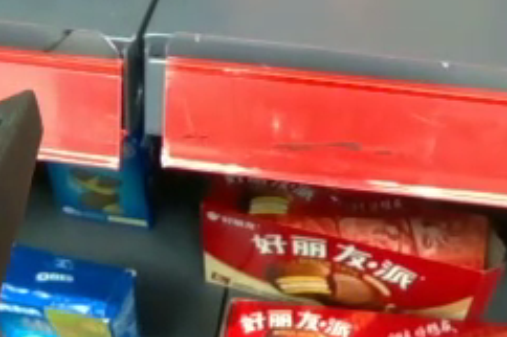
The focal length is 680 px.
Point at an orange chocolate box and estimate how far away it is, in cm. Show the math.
Position in the image: (342, 250)
Edge pixels: (205, 231), (502, 269)
Span in the image = sqrt((502 - 205)^2 + (269 - 231)^2) = 299 px
Real span ≈ 22.3 cm
Depth = focal length * real span / span in the image = 680 * 22.3 / 299 = 50.7 cm
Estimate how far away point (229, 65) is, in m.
0.210
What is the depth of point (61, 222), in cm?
61.0
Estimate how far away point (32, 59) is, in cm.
21.7
